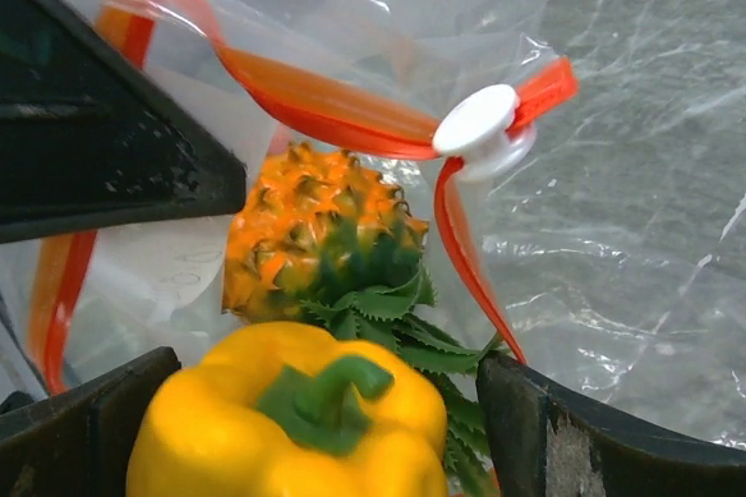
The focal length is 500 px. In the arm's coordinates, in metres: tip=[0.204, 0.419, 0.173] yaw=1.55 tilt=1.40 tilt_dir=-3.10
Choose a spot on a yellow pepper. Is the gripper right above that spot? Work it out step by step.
Yellow pepper: pixel (288, 488)
Going straight down, the gripper lands at: (336, 355)
Gap right in the image ≈ 0.010 m, ignoring height (the point only appears left of the landing spot because of the viewpoint)
Gap up in the image ≈ -0.045 m
Image right, in the arm's axes = (cos(yaw), sin(yaw)) = (cos(1.55), sin(1.55)) = (0.021, 1.000)
Image up, in the arm's axes = (-sin(yaw), cos(yaw)) = (-1.000, 0.021)
Move = gap right · image right + gap up · image up = 0.010 · (0.021, 1.000) + (-0.045) · (-1.000, 0.021) = (0.045, 0.009) m
Target = tip + move = (0.204, 0.419) + (0.045, 0.009) = (0.249, 0.428) m
Distance to move = √(0.045² + 0.009²) = 0.046 m
Lined up (within 0.02 m)? 0.046 ≥ 0.02, so no
